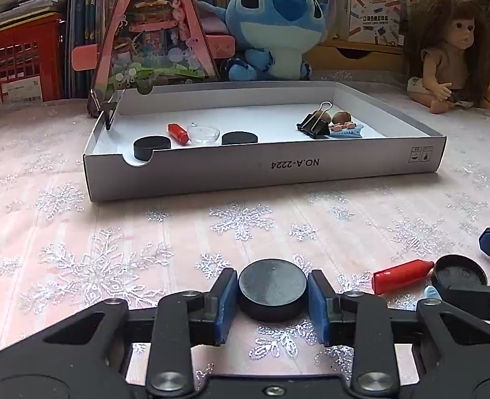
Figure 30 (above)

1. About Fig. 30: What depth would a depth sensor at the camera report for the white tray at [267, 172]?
24.7 centimeters
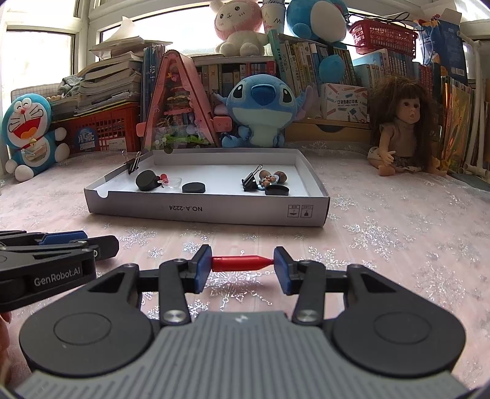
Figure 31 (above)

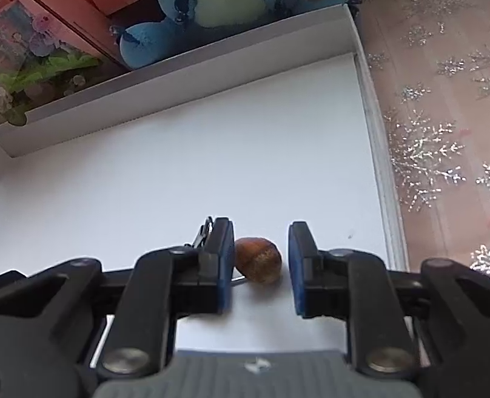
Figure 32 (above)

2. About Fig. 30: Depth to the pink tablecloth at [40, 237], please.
19.4 centimeters
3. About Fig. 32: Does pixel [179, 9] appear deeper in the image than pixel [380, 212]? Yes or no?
yes
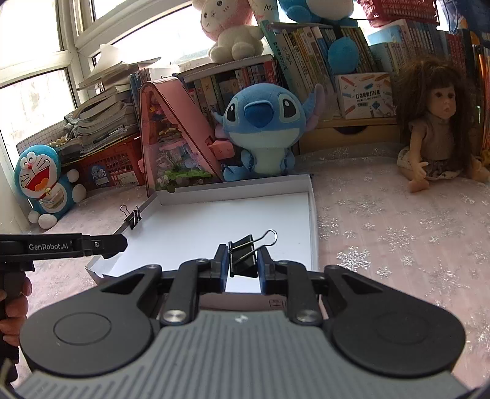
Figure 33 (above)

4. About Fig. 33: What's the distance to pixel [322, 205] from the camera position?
33.1 centimeters
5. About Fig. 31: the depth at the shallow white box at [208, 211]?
23.6 centimeters
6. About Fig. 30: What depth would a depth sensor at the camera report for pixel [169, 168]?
22.7 centimeters
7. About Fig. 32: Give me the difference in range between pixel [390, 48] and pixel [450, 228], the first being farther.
7.6 centimeters
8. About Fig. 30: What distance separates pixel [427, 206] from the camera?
24.1 centimeters
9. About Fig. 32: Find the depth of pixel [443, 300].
7.6 centimeters
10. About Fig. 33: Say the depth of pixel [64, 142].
54.3 centimeters
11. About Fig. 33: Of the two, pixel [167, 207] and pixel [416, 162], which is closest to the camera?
pixel [416, 162]
